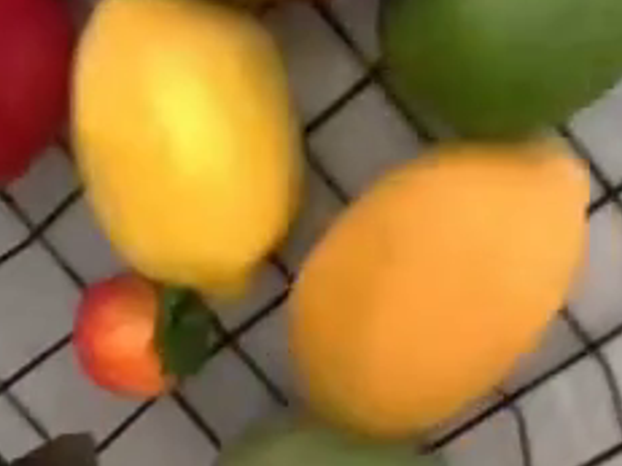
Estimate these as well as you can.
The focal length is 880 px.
<question>What's the straight distance from the orange fruit at (437, 281) over to the lemon at (187, 127)?</question>
<answer>6.0 centimeters.</answer>
<question>What's the straight distance from the point at (125, 241) over to the point at (620, 57)?</question>
<answer>10.9 centimeters.</answer>
<question>What's the straight distance from the point at (539, 216) over to the point at (249, 370)?</question>
<answer>10.9 centimeters.</answer>
<question>What's the straight distance from the point at (372, 402) over to the point at (278, 98)?</question>
<answer>6.9 centimeters.</answer>
